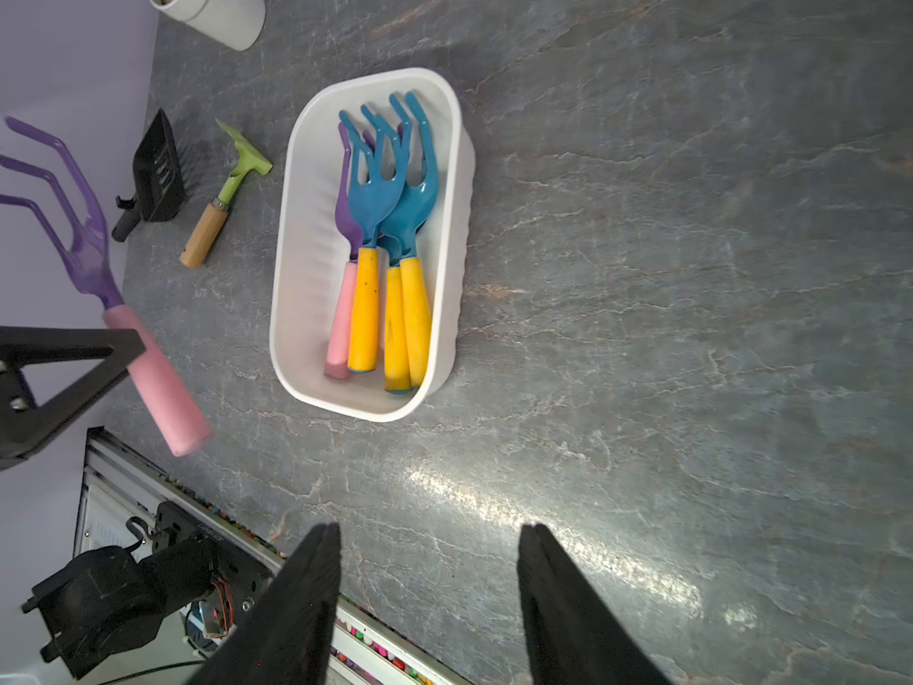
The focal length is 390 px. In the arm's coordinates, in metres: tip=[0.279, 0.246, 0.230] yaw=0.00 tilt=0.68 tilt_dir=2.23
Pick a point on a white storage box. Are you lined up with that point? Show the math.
White storage box: at (308, 244)
Where the gripper would land if it went straight down: (557, 419)
Gap right in the image: about -0.212 m
Gap up in the image: about 0.139 m
Image right, in the arm's axes = (cos(yaw), sin(yaw)) = (cos(0.00), sin(0.00)) = (1.000, 0.000)
Image up, in the arm's axes = (-sin(yaw), cos(yaw)) = (0.000, 1.000)
Move = gap right * image right + gap up * image up = -0.212 * (1.000, 0.000) + 0.139 * (0.000, 1.000) = (-0.212, 0.139) m
Goal = tip + move = (0.279, 0.246) + (-0.212, 0.139) = (0.067, 0.385) m
Distance to move = sqrt((-0.212)^2 + 0.139^2) = 0.254 m
Lined up (within 0.02 m)? 0.254 >= 0.02, so no
